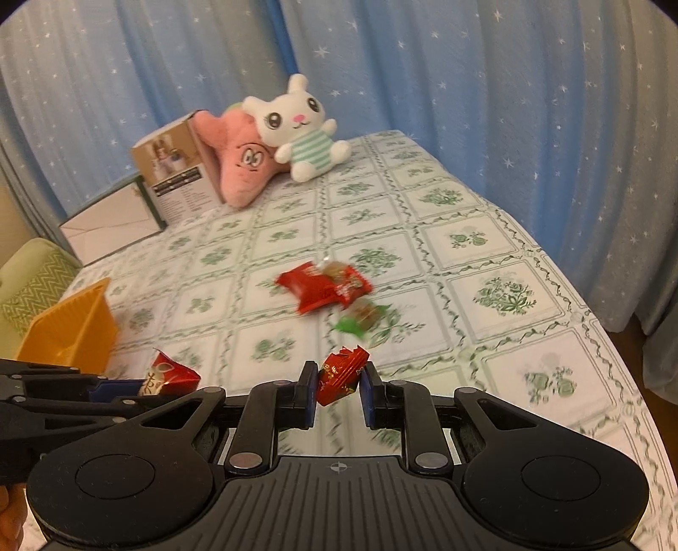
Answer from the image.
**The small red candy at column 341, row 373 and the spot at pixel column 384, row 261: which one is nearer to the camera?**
small red candy at column 341, row 373

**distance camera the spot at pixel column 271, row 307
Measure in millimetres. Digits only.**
313

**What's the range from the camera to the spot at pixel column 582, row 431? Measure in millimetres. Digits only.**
145

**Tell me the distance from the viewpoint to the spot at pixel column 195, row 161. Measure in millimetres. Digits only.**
502

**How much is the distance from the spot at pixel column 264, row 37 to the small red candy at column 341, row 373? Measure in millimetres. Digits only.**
710

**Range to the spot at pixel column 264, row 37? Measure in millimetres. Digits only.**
503

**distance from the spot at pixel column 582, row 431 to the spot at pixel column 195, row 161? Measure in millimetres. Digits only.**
640

